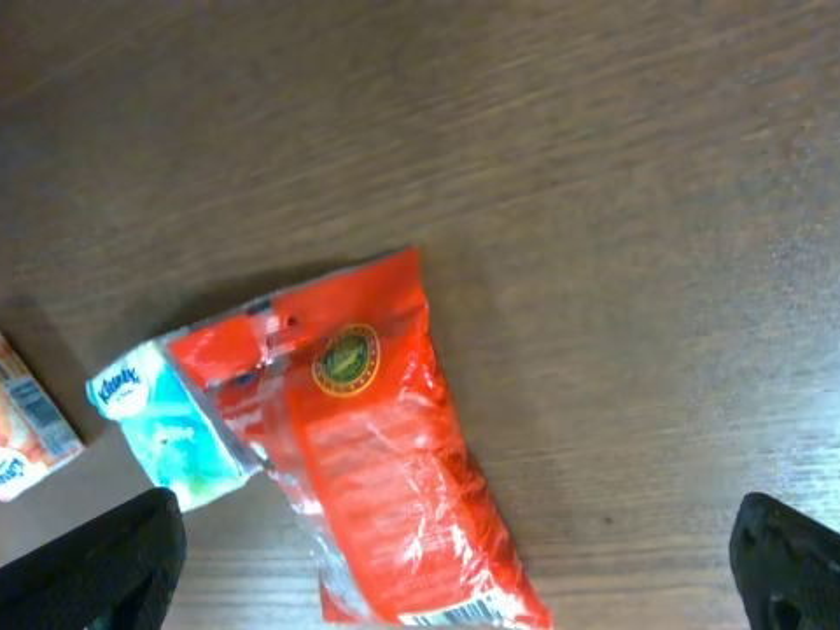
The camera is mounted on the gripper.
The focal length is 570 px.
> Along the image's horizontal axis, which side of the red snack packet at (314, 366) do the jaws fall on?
Right.
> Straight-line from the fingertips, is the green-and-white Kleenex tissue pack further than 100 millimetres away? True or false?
True.
